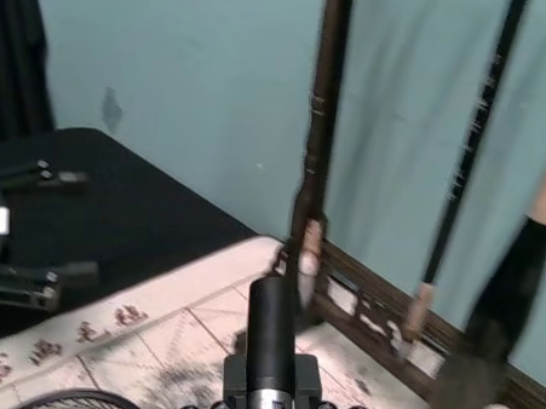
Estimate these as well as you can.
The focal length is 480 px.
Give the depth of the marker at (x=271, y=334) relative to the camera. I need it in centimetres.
16.1cm.

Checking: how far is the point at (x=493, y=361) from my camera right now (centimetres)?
22.3cm.

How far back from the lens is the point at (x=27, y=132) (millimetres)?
850mm.

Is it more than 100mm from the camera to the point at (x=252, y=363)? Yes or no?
Yes.

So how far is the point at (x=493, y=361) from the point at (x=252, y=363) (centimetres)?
12.8cm.

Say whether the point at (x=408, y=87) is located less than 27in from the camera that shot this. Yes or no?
Yes.

